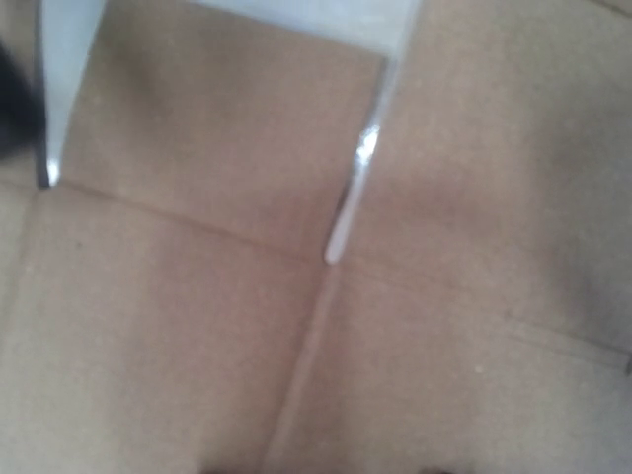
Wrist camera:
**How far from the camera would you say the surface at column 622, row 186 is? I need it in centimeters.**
9.2 cm

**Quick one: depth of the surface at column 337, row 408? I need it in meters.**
0.094 m

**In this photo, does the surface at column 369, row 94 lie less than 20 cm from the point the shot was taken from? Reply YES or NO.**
YES

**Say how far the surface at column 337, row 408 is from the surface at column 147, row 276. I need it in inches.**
1.8 in

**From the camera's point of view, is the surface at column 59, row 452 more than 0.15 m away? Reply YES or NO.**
NO

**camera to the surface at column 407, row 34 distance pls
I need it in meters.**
0.092 m

